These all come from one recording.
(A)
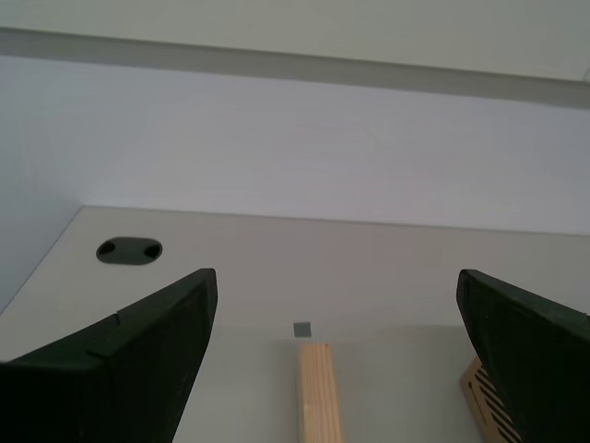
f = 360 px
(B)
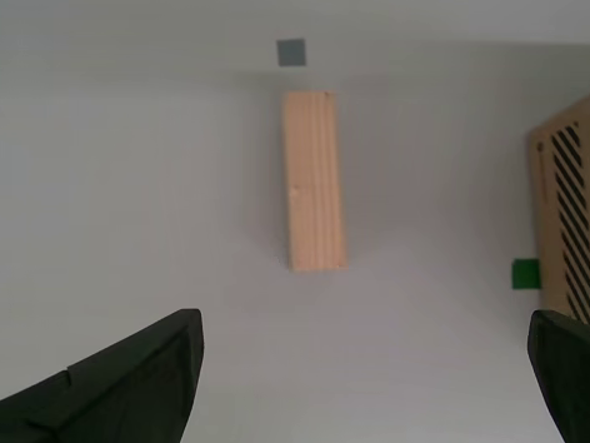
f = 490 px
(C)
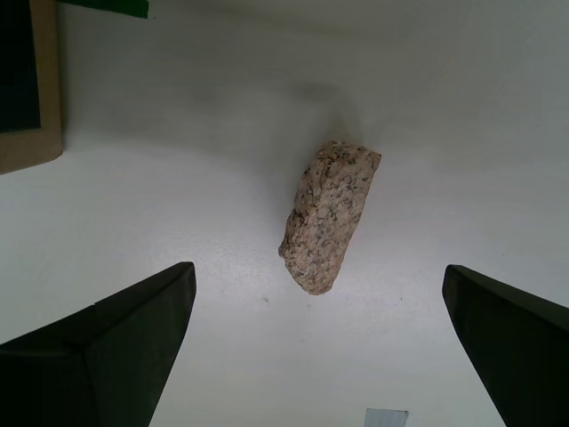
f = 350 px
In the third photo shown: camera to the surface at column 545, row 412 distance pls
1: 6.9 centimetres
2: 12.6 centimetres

1

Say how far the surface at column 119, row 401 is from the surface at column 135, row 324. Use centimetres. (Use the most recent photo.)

1.5 centimetres

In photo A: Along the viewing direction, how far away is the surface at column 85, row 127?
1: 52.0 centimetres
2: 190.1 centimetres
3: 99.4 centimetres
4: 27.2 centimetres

1

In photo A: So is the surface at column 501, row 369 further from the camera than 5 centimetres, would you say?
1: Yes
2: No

1

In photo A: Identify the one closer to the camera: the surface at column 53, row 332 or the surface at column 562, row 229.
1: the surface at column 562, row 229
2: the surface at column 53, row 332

2

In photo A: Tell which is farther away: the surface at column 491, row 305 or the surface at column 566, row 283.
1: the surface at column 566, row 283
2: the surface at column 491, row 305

1

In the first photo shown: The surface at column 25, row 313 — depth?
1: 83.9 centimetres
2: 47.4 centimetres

2

